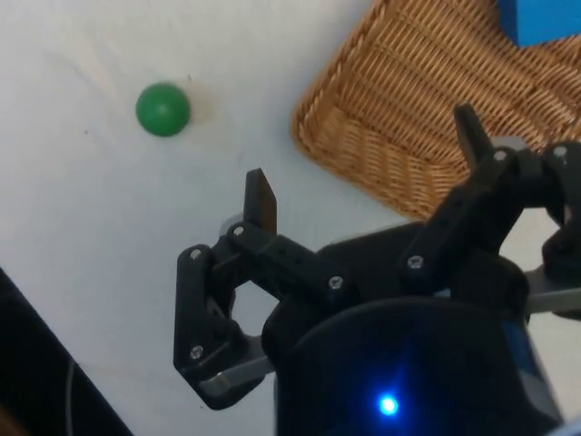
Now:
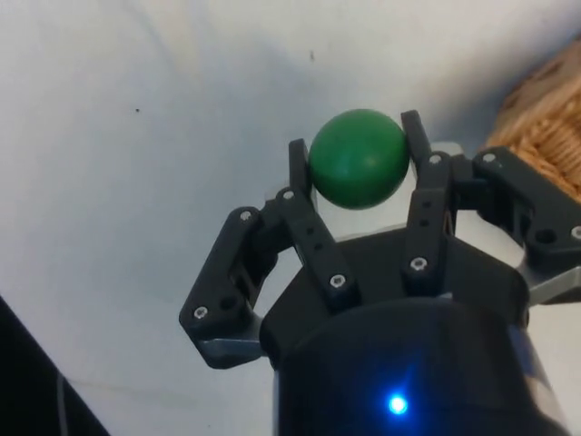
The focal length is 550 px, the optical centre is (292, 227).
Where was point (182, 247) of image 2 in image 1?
[139, 236]
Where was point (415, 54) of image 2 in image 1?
[257, 66]
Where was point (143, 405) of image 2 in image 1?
[143, 388]
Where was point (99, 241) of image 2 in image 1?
[80, 236]
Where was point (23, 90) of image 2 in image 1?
[11, 126]
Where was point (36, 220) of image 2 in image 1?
[34, 224]
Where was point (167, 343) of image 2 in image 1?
[148, 325]
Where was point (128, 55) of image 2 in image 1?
[71, 93]
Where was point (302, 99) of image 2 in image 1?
[192, 108]
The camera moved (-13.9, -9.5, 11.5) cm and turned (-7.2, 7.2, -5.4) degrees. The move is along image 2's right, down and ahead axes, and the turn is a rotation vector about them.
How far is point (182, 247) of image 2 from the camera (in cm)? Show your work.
In image 1: (139, 236)
Lens distortion: small
Without the rotation = (139, 236) rotated by (7.2, -7.2, 5.4) degrees = (63, 147)
Shift in x = 63 - 182 = -119 px
Pixels from centre = 63 - 292 = -229 px
Depth = (focal length · move right - pixels from centre · move ahead) / shift = (550 · (-13.9) - (-229) · 11.5) / (-119) = (-7645 - (-2633.5)) / (-119) = -5011.5 / (-119) = 42.1 cm
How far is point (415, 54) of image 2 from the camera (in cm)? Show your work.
In image 1: (257, 66)
Lens distortion: small
Without the rotation = (257, 66) rotated by (7.2, -7.2, 5.4) degrees = (203, -22)
Shift in x = 203 - 415 = -212 px
Pixels from centre = 203 - 292 = -89 px
Depth = (focal length · move right - pixels from centre · move ahead) / shift = (550 · (-13.9) - (-89) · 11.5) / (-212) = (-7645 - (-1023.5)) / (-212) = -6621.5 / (-212) = 31.2 cm
